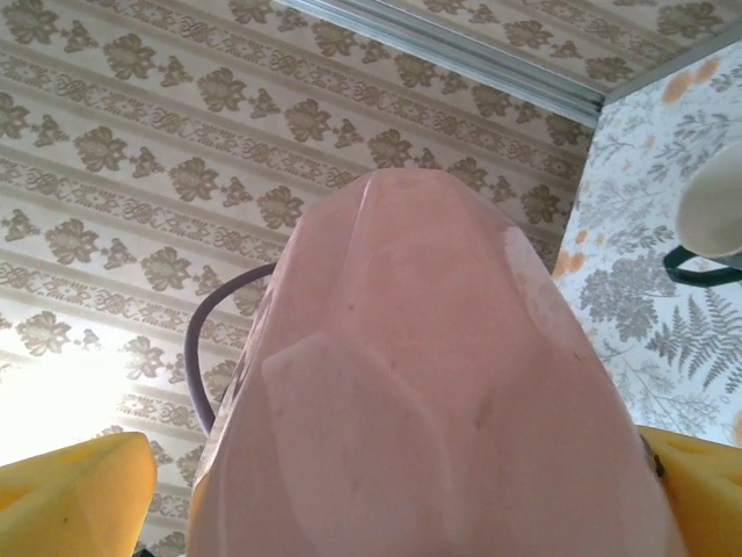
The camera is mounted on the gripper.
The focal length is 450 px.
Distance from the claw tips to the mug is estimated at 33 cm.
